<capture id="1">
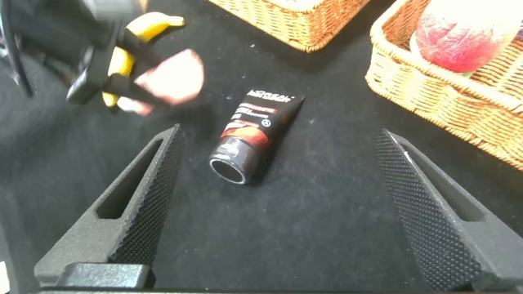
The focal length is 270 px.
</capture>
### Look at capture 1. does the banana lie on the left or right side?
Left

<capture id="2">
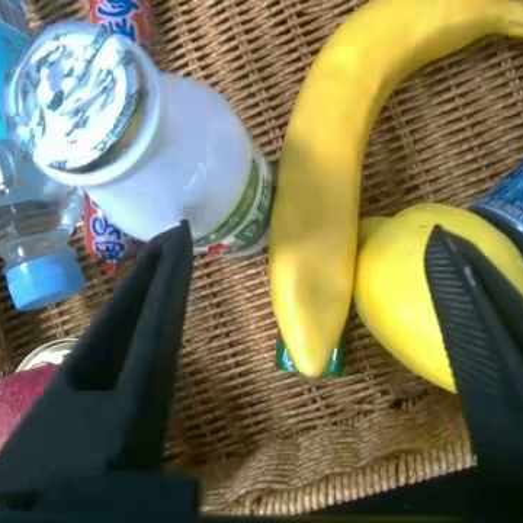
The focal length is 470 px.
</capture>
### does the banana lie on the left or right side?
Right

